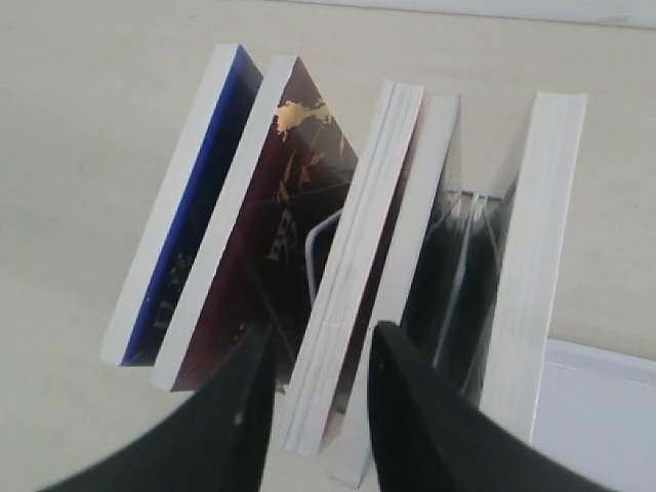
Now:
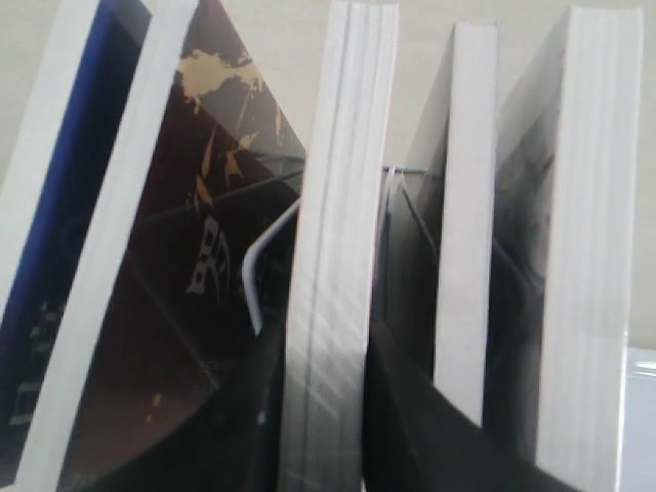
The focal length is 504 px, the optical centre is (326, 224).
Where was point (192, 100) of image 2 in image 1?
[282, 133]
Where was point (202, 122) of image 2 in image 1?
[287, 147]
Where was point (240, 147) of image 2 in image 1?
[311, 162]
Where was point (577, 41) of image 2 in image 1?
[534, 116]
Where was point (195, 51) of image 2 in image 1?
[287, 102]
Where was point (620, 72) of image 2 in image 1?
[559, 139]
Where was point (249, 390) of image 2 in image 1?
on the gripper
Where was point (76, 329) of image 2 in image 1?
[201, 269]
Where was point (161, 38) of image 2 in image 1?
[267, 94]
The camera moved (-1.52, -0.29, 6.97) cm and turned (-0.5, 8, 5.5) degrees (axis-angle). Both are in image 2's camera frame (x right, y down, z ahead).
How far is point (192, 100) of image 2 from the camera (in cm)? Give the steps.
Match in image 1: (282, 133)
Lens distortion: small
Without the rotation = (282, 133) rotated by (0.5, -8, -5.5) degrees = (201, 134)
Shift in y = 134 − 100 = 34 px
Pixels from centre = 134 − 224 = -90 px
Depth = (focal length × move down − pixels from centre × move ahead) / shift = (504 × (-0.29) − (-90) × 6.97) / 34 = (-146.16 − (-627.3)) / 34 = 481.14 / 34 = 14.2 cm
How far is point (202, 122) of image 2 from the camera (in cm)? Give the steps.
Match in image 1: (287, 147)
Lens distortion: small
Without the rotation = (287, 147) rotated by (0.5, -8, -5.5) degrees = (207, 148)
Shift in y = 148 − 122 = 26 px
Pixels from centre = 148 − 224 = -76 px
Depth = (focal length × move down − pixels from centre × move ahead) / shift = (504 × (-0.29) − (-76) × 6.97) / 26 = (-146.16 − (-529.72)) / 26 = 383.56 / 26 = 14.8 cm
